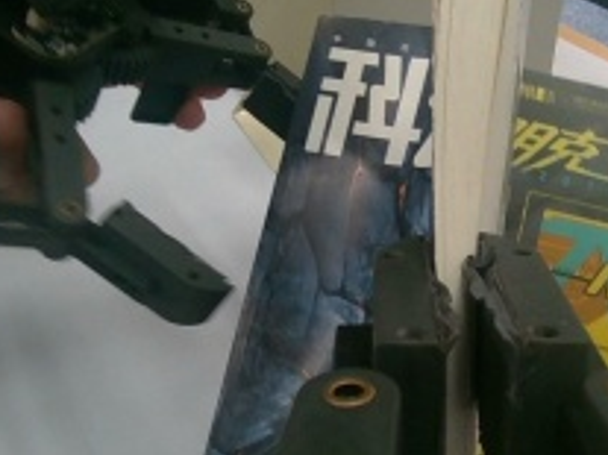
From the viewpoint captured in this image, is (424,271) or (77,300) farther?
(77,300)

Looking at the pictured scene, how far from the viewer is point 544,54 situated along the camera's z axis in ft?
1.167

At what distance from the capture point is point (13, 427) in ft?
1.073

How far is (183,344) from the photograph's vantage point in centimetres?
34.7

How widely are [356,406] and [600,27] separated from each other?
1.953 m

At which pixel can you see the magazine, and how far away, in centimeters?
[465, 195], 9.9 centimeters

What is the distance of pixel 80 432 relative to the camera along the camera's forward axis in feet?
1.045

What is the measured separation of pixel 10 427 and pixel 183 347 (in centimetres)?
8.7

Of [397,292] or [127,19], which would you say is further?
[127,19]

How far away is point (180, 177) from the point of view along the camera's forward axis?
0.451 meters

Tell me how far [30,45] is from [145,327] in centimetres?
19.3

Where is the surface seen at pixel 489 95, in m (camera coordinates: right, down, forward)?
(0.029, -0.021, 0.099)

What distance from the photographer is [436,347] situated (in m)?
0.074

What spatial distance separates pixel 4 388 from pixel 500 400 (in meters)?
0.328

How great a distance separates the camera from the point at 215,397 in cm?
31.9

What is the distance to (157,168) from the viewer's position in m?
0.462

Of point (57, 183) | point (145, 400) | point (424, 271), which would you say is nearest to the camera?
point (424, 271)

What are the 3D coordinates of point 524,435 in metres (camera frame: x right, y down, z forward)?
(0.026, 0.025, 0.072)
